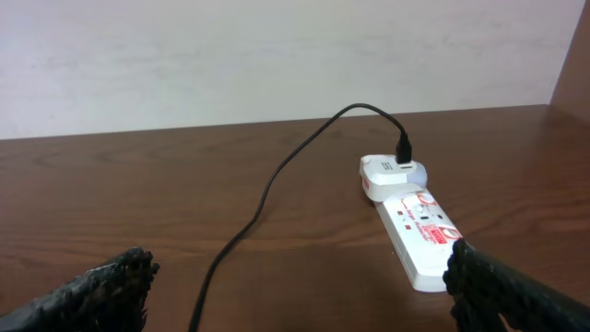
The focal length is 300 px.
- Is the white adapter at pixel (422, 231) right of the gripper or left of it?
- Right, no doubt.
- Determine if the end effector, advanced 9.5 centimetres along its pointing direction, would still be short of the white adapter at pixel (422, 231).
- Yes.
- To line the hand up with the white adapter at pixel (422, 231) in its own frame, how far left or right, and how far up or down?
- Go 12.8 centimetres right and 11.2 centimetres down.
